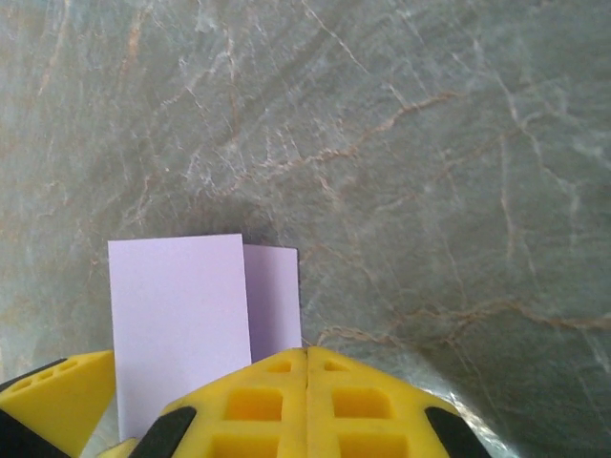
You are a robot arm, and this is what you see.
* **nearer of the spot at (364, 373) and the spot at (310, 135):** The spot at (364, 373).
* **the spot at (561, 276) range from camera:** 75mm.
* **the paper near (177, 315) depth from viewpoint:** 144mm.
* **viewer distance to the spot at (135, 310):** 157mm.
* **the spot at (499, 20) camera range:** 79mm.
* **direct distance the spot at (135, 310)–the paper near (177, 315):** 26mm.
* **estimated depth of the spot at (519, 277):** 80mm.
